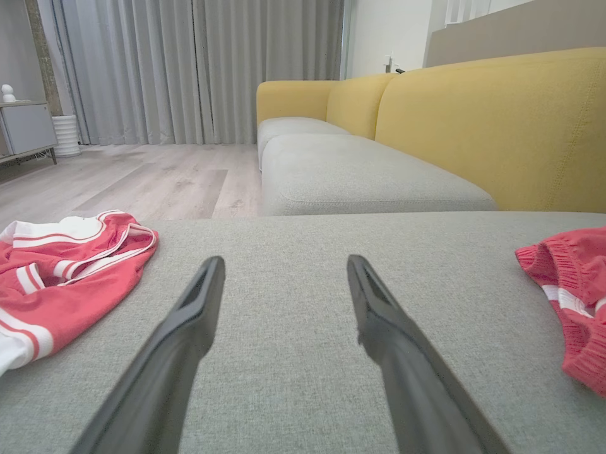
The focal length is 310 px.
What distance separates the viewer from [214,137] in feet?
12.00

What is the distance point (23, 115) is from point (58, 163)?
0.51 m

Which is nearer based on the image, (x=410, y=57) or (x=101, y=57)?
(x=410, y=57)

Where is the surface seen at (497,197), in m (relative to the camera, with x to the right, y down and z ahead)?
(0.523, -0.078, 0.854)

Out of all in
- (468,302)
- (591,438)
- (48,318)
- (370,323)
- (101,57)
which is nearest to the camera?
(370,323)

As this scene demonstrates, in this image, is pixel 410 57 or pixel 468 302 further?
pixel 410 57

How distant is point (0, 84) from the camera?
226.1cm

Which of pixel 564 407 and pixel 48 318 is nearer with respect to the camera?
pixel 564 407

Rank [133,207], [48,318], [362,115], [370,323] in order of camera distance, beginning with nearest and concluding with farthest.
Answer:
[370,323] < [48,318] < [133,207] < [362,115]

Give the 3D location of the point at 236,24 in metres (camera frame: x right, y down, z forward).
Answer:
(-0.707, -2.163, 3.297)

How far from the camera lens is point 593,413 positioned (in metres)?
0.19

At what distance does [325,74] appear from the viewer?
11.931 feet

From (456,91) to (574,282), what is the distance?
977 millimetres

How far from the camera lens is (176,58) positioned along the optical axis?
3311 mm

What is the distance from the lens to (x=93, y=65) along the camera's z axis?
10.441 feet

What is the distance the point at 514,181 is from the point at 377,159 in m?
0.37

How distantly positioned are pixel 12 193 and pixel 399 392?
8.083ft

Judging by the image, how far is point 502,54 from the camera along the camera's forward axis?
1275 millimetres

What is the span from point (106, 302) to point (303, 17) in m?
3.91

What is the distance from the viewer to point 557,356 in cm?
23.1

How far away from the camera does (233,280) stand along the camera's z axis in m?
0.30

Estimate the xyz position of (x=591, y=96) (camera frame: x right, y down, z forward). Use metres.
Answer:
(0.595, -0.269, 0.650)

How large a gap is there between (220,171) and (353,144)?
1.42 meters
